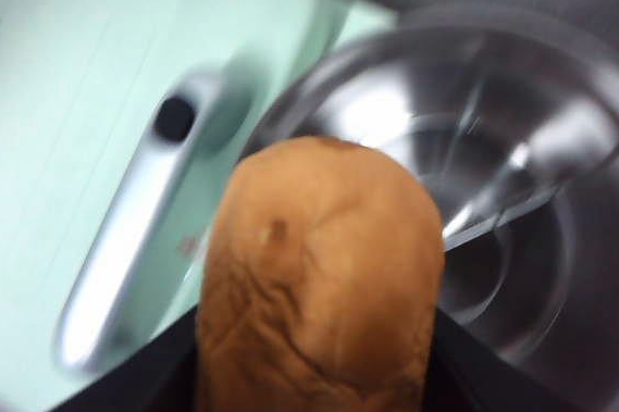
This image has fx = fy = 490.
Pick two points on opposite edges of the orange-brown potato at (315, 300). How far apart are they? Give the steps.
True size ≈ 4.1 cm
Edge pixels: (202, 283), (433, 319)
Apparent size = √((433 − 202)² + (319 − 283)²) = 234 px
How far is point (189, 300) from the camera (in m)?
0.235
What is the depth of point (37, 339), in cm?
24.7
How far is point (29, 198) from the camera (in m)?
0.249
